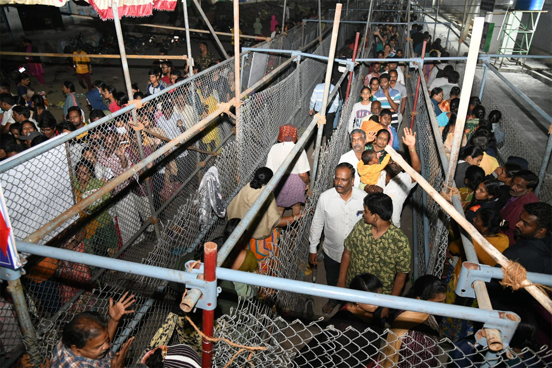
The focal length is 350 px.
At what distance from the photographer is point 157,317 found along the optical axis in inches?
156

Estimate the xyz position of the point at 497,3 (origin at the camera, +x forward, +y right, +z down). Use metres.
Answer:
(23.52, 14.95, -12.19)

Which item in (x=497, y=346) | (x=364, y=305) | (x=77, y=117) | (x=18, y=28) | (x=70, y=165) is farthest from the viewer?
(x=18, y=28)

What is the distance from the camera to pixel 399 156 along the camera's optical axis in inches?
99.2

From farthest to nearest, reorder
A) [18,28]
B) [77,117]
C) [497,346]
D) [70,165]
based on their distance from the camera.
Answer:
[18,28] → [77,117] → [70,165] → [497,346]

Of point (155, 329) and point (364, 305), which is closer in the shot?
point (364, 305)

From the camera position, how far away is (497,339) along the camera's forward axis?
158cm

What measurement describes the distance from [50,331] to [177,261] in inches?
44.1

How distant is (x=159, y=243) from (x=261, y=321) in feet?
4.00

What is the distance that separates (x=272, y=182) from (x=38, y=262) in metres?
2.15

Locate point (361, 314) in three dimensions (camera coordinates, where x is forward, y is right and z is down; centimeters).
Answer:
(287, 70, 108)

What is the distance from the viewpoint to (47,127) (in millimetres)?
5684

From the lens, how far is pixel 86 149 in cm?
463

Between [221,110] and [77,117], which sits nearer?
[221,110]

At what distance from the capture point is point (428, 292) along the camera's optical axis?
278cm

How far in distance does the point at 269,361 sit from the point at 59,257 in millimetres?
2048

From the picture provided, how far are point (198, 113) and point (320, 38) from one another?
700 cm

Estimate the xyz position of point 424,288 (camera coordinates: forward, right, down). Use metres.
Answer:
(2.79, 1.19, 0.84)

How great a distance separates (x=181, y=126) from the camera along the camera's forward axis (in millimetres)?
5992

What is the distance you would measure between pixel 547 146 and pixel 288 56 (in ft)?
24.7

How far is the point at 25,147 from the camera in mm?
5320

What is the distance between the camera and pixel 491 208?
12.5 feet

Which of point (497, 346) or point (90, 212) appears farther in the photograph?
point (90, 212)
